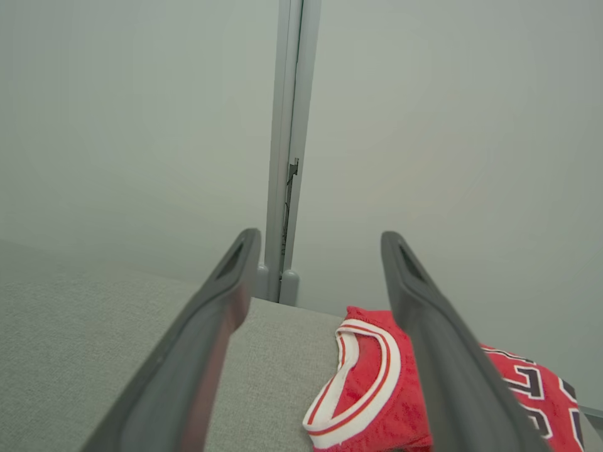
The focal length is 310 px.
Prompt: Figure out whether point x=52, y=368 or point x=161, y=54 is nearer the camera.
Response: The closer one is point x=52, y=368.

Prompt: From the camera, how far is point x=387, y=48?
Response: 50.2 cm, roughly.

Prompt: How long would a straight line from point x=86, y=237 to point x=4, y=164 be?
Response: The distance is about 28.0 cm.

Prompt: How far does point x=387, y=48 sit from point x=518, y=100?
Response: Just about 23.6 cm.

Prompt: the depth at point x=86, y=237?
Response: 83.9 cm.

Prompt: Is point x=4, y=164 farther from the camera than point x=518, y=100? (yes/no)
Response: Yes.

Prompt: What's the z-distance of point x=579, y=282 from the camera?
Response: 56.8 cm from the camera.

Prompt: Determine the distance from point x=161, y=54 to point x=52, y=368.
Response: Roughly 55.5 cm.

